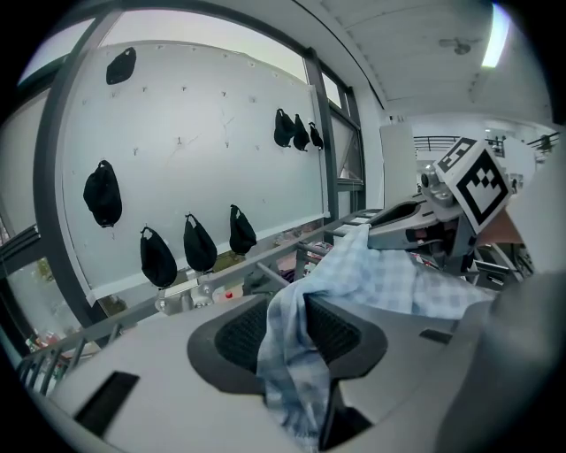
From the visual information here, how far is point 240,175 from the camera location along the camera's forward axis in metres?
0.634

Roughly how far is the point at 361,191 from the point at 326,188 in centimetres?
90.8

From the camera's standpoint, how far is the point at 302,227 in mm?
1151

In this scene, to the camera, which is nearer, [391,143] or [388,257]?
[388,257]

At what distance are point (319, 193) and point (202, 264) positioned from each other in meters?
0.980

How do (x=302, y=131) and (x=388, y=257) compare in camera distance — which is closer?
(x=388, y=257)

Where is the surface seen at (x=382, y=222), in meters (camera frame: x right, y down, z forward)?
(0.152, -0.008, 0.183)

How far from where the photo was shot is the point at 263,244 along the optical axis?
94.8 cm

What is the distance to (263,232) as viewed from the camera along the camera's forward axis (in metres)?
0.775

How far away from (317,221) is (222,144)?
0.971 m

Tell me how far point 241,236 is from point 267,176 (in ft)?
1.217

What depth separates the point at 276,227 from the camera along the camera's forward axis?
2.739 feet

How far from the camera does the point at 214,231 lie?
58.7 centimetres

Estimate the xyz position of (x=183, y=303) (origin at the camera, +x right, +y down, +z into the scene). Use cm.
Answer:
(-14.5, 10.8, 14.8)

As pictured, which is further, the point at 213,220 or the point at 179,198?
the point at 213,220

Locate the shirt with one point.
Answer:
(389, 284)

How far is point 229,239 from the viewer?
0.640m

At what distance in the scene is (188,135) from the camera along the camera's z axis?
0.437 metres
